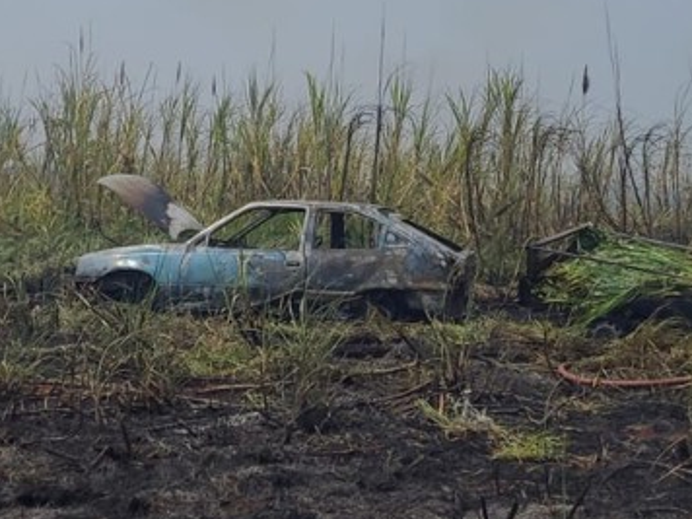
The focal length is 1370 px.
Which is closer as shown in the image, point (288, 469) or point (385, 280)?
point (288, 469)

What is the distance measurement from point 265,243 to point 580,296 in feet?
8.62

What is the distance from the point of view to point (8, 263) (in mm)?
11696

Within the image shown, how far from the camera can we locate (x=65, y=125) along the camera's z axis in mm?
14747

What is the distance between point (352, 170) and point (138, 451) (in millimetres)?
7997

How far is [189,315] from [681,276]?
336cm

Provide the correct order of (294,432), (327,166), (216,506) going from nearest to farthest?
(216,506), (294,432), (327,166)

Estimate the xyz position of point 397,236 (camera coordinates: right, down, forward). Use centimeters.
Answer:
(37, -17, 977)

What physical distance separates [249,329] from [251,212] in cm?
302

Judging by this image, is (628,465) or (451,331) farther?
(451,331)

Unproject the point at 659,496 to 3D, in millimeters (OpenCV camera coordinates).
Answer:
(1221, 923, 5286)

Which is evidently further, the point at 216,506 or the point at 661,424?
the point at 661,424

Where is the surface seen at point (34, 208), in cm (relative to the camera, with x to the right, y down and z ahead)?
(-316, -51, 1408)

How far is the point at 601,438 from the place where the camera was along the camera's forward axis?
246 inches

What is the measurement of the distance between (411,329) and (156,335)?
255 cm

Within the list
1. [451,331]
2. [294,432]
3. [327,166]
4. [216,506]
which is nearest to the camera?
[216,506]

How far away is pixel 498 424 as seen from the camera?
21.0ft

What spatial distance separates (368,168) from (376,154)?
0.42 meters

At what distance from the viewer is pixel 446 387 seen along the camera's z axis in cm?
706

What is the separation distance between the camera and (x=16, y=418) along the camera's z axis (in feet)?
20.9

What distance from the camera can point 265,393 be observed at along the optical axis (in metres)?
6.61

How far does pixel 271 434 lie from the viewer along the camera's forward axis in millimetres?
6209

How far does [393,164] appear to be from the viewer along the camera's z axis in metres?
13.5
